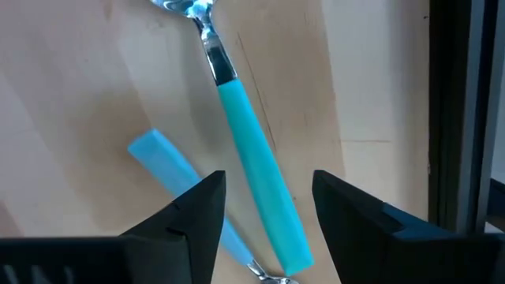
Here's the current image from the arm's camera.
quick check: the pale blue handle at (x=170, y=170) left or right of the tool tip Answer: left
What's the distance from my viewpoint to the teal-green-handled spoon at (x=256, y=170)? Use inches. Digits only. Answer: 4.9
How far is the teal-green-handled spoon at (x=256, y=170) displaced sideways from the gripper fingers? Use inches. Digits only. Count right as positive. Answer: -0.3
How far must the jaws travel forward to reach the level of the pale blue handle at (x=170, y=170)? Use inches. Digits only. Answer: 0.6
